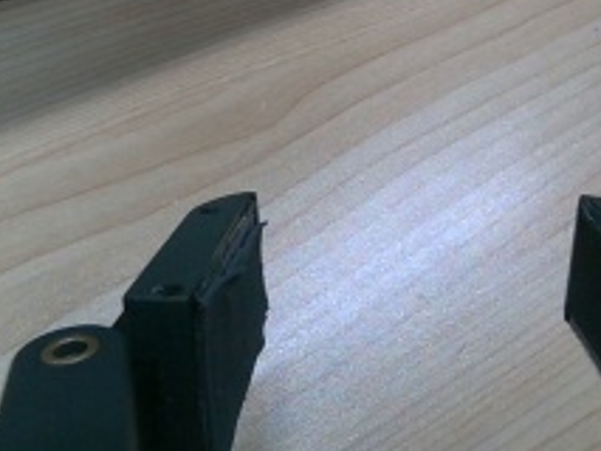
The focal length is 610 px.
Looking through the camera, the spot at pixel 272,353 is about 14.3 cm away.
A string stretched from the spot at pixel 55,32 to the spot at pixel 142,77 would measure 2.9 cm.
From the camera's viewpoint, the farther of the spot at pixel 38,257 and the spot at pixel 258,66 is the spot at pixel 258,66.
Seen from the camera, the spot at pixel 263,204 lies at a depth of 16.3 cm.
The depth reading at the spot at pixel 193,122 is 17.4 cm.
